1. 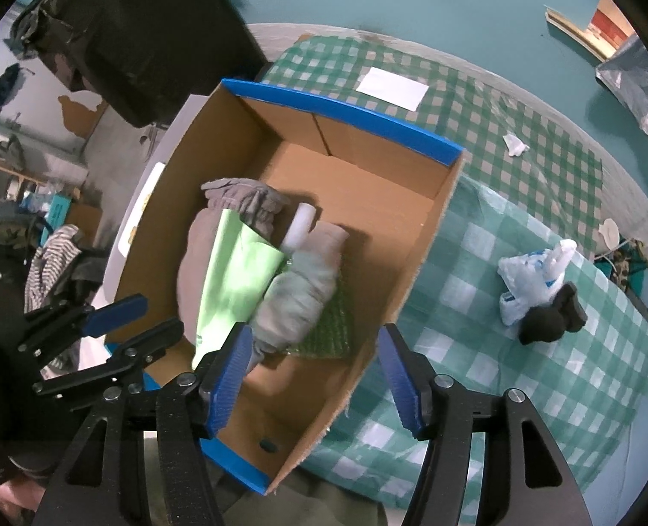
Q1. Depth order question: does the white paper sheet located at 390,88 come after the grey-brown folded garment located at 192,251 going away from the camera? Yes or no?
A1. yes

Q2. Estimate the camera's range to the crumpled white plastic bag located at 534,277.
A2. roughly 193mm

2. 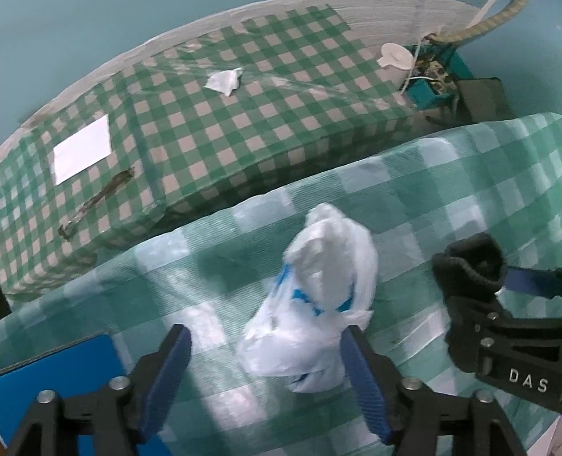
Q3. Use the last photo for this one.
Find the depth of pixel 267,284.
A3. roughly 157mm

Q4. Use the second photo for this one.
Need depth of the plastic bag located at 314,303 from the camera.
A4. roughly 118mm

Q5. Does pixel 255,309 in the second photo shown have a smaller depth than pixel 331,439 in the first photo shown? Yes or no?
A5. yes

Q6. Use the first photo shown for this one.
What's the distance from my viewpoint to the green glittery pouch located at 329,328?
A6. roughly 251mm

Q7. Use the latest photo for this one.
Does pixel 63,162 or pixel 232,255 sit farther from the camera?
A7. pixel 63,162

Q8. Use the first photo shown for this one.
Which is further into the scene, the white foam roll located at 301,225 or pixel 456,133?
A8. pixel 456,133

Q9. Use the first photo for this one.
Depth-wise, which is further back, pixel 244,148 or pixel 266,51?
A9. pixel 266,51

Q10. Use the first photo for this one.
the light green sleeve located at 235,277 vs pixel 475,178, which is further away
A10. pixel 475,178

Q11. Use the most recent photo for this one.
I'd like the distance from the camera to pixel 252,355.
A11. roughly 122mm

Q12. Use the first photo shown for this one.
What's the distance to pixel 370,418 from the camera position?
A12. roughly 245mm

